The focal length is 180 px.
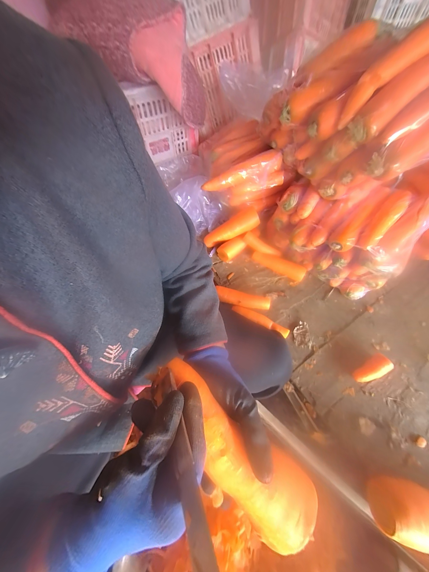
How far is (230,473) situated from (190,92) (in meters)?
0.833

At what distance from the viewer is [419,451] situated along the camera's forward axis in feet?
1.180

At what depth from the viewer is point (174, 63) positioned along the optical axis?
1.404ft

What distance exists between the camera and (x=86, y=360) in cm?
17.1

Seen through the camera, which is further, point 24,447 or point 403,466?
point 403,466

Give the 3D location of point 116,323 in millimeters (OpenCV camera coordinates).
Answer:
(-89, 34, 165)

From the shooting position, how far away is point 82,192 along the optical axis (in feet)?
0.430

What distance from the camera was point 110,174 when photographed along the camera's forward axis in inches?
5.43

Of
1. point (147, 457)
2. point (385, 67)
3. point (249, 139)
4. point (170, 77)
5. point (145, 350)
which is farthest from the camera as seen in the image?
point (249, 139)

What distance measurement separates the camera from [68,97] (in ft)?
0.372

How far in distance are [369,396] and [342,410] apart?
0.075 m

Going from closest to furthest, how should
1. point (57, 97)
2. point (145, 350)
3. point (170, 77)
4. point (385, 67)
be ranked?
point (57, 97)
point (145, 350)
point (385, 67)
point (170, 77)

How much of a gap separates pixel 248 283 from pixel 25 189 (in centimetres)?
51.1

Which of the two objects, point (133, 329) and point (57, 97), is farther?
point (133, 329)

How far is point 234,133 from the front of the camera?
23.62 inches

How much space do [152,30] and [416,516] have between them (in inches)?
40.62

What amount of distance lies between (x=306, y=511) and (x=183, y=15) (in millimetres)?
1043

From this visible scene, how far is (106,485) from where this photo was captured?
0.475 feet

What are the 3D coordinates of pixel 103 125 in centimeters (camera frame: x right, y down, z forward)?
(-7.8, -11.2, 12.8)

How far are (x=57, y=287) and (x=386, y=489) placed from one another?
54.9 cm

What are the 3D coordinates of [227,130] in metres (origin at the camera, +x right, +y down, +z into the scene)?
(0.045, -0.525, 0.617)

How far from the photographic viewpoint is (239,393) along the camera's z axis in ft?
0.723

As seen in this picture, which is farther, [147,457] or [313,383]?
[313,383]
